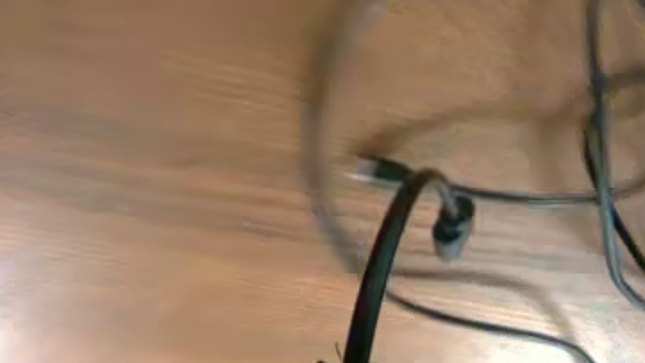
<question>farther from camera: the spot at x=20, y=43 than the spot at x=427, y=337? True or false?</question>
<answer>false</answer>
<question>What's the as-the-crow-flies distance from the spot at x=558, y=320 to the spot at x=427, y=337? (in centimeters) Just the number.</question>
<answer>5.6</answer>
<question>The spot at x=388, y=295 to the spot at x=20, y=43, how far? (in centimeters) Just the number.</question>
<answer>15.7</answer>
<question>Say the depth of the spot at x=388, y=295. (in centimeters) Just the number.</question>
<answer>22.7</answer>
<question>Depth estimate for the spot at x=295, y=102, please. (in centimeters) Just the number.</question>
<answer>20.6</answer>
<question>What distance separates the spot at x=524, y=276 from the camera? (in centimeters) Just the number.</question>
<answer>22.9</answer>
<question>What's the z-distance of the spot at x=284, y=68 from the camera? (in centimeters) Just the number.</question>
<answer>20.3</answer>
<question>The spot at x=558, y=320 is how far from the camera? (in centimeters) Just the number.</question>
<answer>23.5</answer>
